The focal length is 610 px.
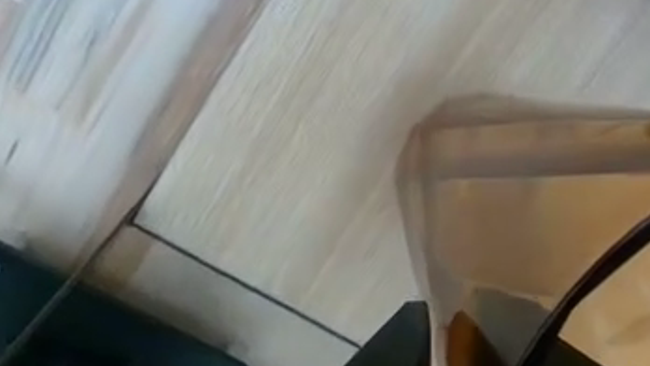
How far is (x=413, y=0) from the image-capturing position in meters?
0.221

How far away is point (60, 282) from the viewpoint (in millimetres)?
251

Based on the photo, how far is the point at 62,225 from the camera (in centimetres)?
26.8

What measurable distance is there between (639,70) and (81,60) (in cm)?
23.8

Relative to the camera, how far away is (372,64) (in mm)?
224

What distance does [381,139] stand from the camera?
0.761ft

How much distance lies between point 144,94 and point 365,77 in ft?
0.304

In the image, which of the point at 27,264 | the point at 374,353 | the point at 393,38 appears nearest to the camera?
the point at 374,353

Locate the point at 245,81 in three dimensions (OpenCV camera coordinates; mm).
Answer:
(-26, -35, 214)

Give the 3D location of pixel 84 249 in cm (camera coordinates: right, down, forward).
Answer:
(-10.2, 2.9, 27.1)

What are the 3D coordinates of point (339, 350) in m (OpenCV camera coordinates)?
(0.007, 0.081, 0.290)

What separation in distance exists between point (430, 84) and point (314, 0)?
0.176 ft

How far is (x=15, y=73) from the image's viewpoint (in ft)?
0.826

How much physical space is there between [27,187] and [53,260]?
0.108 ft

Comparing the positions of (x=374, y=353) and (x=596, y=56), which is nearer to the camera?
(x=374, y=353)

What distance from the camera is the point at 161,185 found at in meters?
0.220

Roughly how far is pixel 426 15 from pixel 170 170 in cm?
10.8

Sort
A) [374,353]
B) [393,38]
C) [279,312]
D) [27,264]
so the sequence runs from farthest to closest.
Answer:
[279,312]
[27,264]
[393,38]
[374,353]

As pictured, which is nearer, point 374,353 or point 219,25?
point 374,353

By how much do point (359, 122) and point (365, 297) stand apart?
0.072 meters

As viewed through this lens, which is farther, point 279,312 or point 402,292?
point 279,312

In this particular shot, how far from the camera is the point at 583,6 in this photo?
9.67 inches

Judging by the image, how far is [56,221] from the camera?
26.7cm
